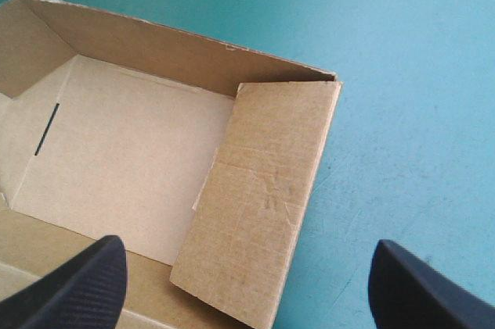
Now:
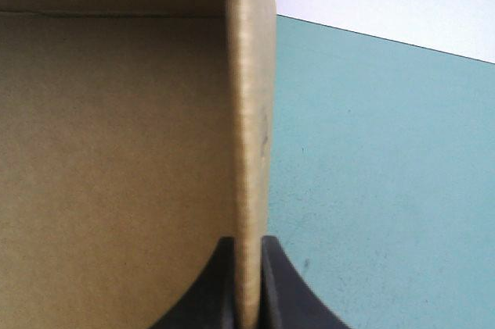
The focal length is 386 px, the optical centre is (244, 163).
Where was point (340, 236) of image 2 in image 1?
[477, 231]
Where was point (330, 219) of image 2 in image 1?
[466, 207]
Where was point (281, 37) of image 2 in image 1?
out of view
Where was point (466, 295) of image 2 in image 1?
out of view
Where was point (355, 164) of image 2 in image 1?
out of view
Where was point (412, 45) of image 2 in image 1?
out of view
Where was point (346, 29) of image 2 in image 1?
out of view
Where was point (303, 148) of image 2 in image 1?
[436, 106]
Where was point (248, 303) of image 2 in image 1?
moved
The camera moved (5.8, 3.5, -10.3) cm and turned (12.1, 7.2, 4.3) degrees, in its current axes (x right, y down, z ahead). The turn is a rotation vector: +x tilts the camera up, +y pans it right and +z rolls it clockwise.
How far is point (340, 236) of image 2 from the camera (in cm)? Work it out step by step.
In image 1: (477, 231)
Lens distortion: small
Corrected for the turn = (477, 231) rotated by (-12.1, -7.2, -4.3) degrees = (433, 296)
Shift in x = 433 − 340 = 93 px
Pixels from centre = 433 − 244 = 189 px
Depth = (focal length × move right − pixels from centre × move ahead) ÷ shift = (386 × 5.8 − 189 × (-10.3)) ÷ 93 = (2238.8 − (-1946.7)) ÷ 93 = 4185.5 ÷ 93 = 45.0 cm
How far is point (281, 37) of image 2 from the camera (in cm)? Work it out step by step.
In image 1: out of view, so can't triangulate
Depth ≈ 58.1 cm
